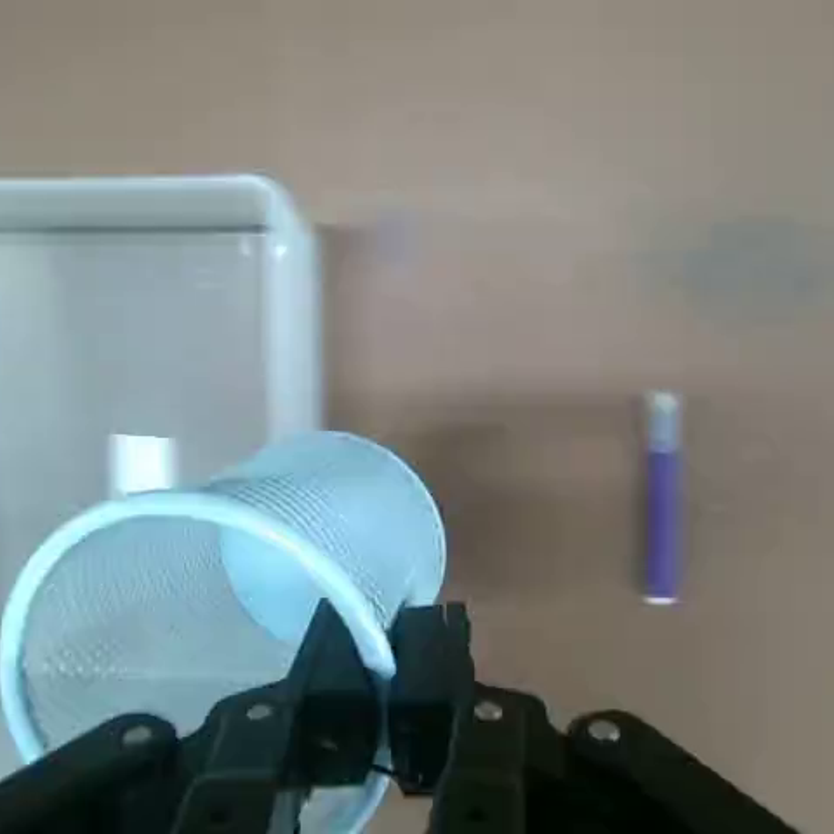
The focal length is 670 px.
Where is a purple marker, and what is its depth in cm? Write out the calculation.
Location: (662, 403)
Edge pixels: (663, 603), (665, 391)
Span in the image = √((665 − 663)² + (603 − 391)²) = 212 px
True span ≈ 13.2 cm
Distance from the camera = focal length × true span ÷ span in the image = 670 × 13.2 ÷ 212 = 41.7 cm
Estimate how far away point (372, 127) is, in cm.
38.5
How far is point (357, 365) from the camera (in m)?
0.41
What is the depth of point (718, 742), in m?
0.44
